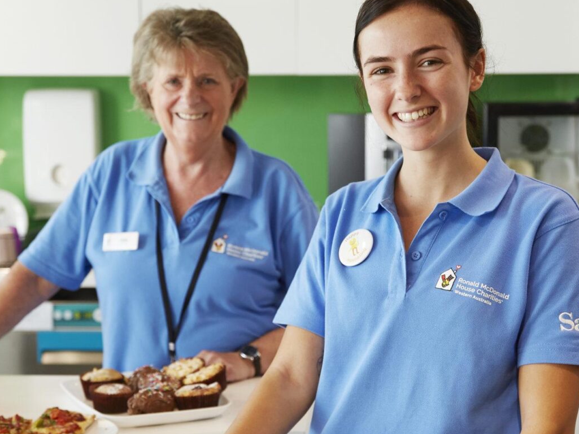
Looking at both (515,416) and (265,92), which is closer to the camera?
(515,416)

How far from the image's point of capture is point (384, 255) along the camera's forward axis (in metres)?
1.27

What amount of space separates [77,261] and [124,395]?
1.88 ft

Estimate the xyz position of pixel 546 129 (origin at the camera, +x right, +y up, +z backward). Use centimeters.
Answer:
(91, 31, -317)

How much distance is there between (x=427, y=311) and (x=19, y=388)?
0.90 meters

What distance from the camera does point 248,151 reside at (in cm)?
198

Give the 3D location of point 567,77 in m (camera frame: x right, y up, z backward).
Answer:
(1.09, 0.55, -3.53)

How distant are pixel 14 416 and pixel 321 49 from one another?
83.5 inches

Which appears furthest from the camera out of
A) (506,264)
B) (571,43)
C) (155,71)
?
(571,43)

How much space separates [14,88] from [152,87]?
1.95m

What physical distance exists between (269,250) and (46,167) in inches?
75.9

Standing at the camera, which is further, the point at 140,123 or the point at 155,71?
the point at 140,123

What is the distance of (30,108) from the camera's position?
3.56 meters

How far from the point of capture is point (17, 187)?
12.2ft

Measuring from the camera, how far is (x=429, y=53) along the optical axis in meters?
1.23

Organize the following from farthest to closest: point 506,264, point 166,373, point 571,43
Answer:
point 571,43 → point 166,373 → point 506,264

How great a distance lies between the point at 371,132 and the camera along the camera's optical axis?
3.15 meters

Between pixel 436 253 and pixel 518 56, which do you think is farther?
pixel 518 56

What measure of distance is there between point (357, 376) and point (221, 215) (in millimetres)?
737

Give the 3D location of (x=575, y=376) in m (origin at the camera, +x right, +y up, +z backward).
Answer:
(0.37, -0.21, -1.16)

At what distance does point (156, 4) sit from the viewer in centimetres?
325

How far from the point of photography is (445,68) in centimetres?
123

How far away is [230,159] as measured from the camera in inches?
79.6
